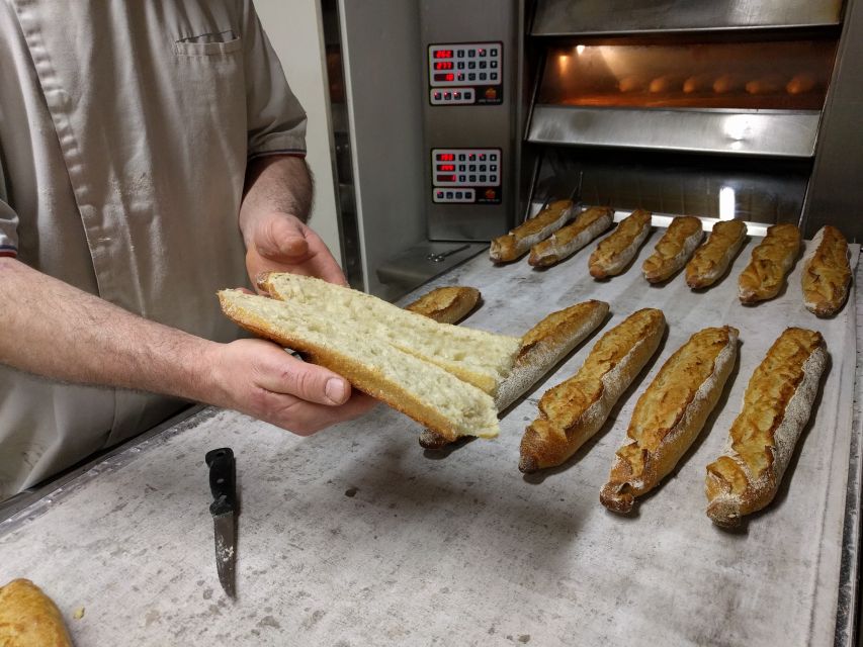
Looking at this photo, what's the depth of the stainless steel oven panel near (679, 129)? Reply in plain English.
Looks like 1.87 m.
What's the biggest dimension of the stainless steel oven panel near (679, 129)? Reply in plain English.
It's about 0.59 m long.
depth of the knife
Reply in plain English.
Somewhere near 1.09 m.
